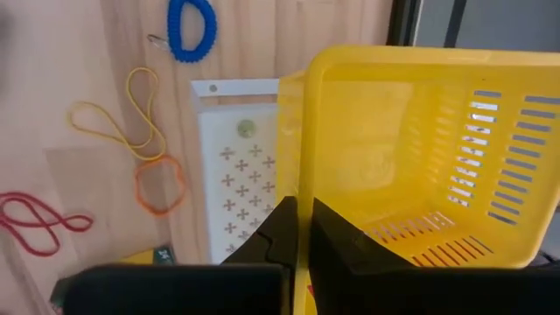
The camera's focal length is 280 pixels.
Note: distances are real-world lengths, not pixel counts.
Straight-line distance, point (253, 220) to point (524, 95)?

The Euclidean distance from point (253, 220) to point (524, 95) measures 16.7 cm.

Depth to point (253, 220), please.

From where the picture was taken, point (253, 220) is about 17.4 cm away.

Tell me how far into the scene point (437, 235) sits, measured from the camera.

From where the picture was taken, point (437, 235) is about 17.9 cm away.

